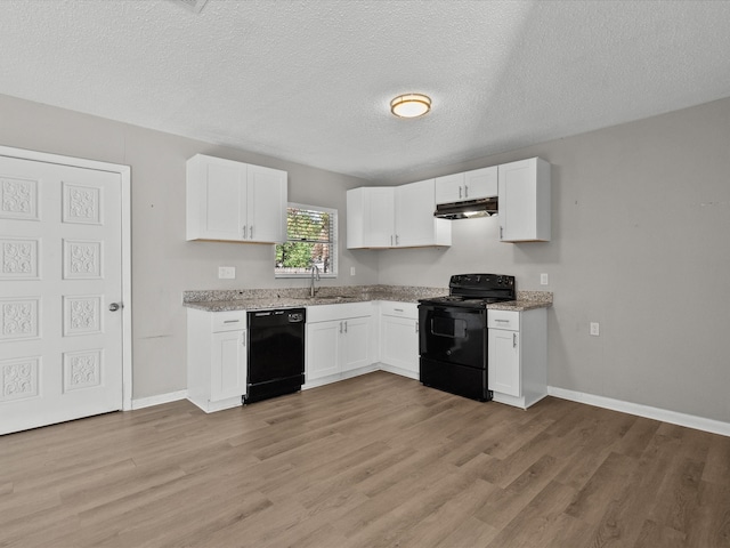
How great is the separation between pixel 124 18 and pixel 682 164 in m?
4.01

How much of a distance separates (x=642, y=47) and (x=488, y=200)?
1.90 m

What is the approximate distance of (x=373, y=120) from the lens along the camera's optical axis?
340cm

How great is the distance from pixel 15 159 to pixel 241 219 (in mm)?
1730

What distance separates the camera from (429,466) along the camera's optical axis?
2490mm

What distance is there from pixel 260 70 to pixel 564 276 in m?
3.22

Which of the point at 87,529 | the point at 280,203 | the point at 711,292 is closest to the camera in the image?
the point at 87,529

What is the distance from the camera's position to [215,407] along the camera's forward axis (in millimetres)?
3434

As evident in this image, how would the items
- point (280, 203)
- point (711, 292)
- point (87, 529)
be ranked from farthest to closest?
point (280, 203) → point (711, 292) → point (87, 529)

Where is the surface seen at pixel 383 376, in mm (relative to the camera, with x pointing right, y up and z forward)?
(222, -1203, 4586)

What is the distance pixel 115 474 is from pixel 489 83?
11.5 ft

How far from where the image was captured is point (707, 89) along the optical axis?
9.23 ft

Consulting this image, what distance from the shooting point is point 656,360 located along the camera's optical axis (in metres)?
3.28

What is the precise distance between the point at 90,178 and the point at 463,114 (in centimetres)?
318

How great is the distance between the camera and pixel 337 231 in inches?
204

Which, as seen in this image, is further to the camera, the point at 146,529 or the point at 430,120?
the point at 430,120

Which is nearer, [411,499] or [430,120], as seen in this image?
[411,499]

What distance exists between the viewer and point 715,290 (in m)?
3.00

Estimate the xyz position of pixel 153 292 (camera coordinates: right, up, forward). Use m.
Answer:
(-1.97, -0.17, 3.62)

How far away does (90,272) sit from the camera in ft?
10.8

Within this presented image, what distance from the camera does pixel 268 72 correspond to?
2582mm

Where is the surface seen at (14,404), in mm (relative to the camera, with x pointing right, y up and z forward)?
(-2671, -995, 2965)

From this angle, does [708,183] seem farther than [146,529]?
Yes
